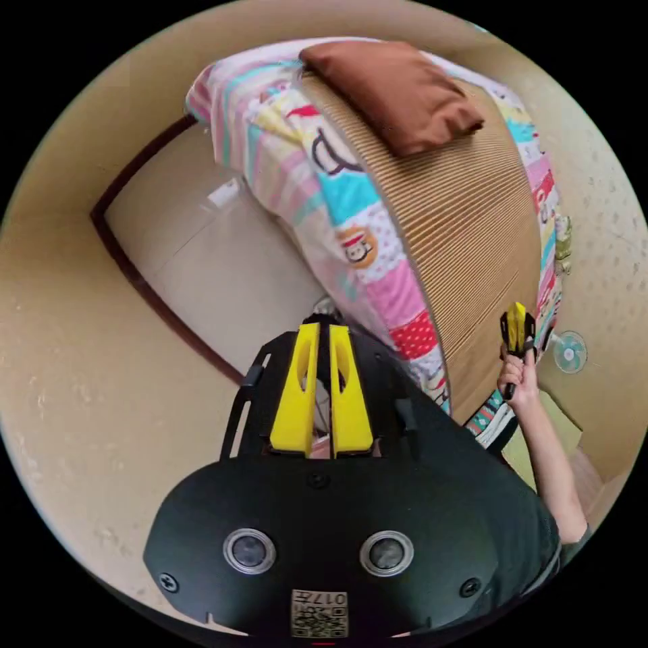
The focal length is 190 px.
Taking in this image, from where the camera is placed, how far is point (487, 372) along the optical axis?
0.622 meters

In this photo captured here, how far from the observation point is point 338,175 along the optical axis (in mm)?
218

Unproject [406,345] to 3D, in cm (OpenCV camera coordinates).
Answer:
(17.8, 3.1, 39.8)

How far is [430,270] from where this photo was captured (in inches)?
13.11

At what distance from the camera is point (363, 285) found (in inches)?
12.91

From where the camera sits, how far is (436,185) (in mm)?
266

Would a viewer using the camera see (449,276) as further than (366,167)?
Yes

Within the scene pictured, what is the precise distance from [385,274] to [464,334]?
12.71 inches

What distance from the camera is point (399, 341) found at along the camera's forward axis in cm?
39.8

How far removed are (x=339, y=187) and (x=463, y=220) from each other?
304mm

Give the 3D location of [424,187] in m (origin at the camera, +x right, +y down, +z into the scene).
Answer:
(0.184, -0.267, 0.264)

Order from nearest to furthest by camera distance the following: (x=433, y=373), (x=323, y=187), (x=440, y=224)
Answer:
1. (x=323, y=187)
2. (x=440, y=224)
3. (x=433, y=373)

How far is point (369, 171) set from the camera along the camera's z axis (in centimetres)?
23.1

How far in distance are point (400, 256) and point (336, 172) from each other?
6.88 inches

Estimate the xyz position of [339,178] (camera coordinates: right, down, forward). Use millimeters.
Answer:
(19, -218, 220)

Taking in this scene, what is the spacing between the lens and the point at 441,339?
408 mm

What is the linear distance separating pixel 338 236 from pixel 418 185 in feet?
0.621

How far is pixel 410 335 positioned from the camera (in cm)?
38.2

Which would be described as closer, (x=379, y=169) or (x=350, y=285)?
(x=379, y=169)

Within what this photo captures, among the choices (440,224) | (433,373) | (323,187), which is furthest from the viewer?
(433,373)

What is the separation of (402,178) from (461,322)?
36.1 cm

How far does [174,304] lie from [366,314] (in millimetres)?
881

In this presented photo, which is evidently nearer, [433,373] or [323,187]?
[323,187]
